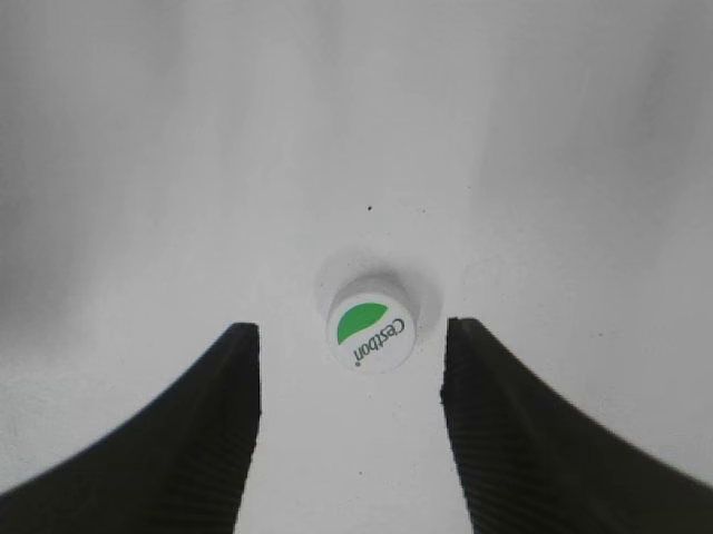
[request] Forward distance along the tool axis, fingertips to the cap near 374,325? No need to be exact.
[reply] About 5 centimetres
[request] For this frame, decide whether the end effector is aligned with the cap near 374,325 to within 1 centimetre. Yes or no?
[reply] No
